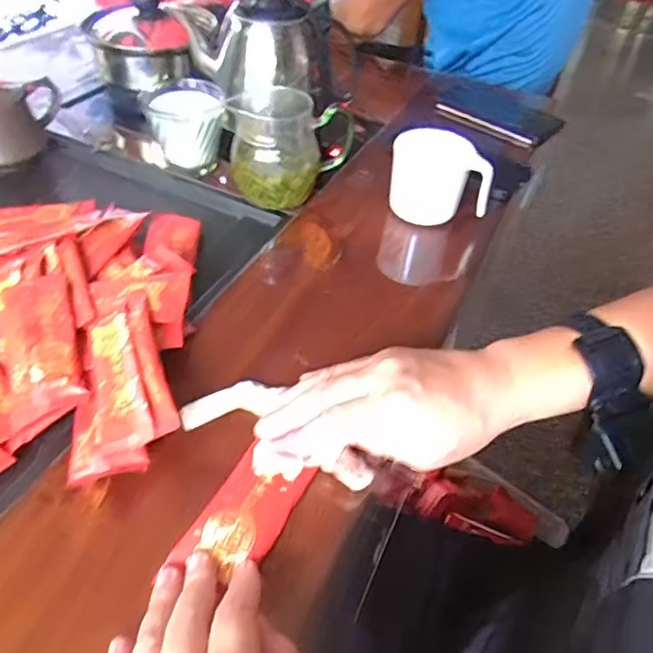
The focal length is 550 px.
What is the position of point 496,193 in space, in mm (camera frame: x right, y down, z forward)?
(188, -147, 602)

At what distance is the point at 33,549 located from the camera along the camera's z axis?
0.300 m

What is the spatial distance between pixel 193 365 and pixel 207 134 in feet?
0.901

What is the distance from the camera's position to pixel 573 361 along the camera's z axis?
1.134 ft

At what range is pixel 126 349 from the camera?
0.380 metres

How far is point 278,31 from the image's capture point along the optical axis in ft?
1.936

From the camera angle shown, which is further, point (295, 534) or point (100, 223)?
point (100, 223)

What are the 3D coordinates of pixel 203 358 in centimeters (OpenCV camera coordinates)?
(-9.7, 2.5, 42.7)

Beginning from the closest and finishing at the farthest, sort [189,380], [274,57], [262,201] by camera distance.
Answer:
1. [189,380]
2. [262,201]
3. [274,57]

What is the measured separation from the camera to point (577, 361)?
0.345 metres

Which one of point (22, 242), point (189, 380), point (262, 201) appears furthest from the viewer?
point (262, 201)

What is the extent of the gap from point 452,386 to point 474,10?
809 millimetres

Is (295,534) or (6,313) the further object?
(6,313)

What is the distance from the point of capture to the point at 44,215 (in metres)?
0.537

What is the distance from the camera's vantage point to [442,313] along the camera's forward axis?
0.459 metres

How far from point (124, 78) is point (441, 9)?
56.7 cm

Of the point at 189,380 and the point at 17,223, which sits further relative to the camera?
the point at 17,223

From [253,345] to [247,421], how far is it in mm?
87

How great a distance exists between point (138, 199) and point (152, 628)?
46.5 centimetres

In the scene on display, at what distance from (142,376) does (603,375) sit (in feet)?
0.977

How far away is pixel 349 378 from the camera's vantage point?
0.352 metres

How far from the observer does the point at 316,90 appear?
2.260ft

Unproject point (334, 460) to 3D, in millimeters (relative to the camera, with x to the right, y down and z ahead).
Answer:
(5, 84, 344)
